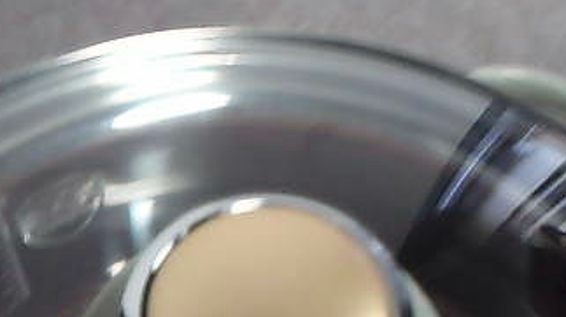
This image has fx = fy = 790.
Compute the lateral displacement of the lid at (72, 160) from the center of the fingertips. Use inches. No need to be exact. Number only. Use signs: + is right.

-2

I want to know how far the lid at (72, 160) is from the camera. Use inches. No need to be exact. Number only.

8

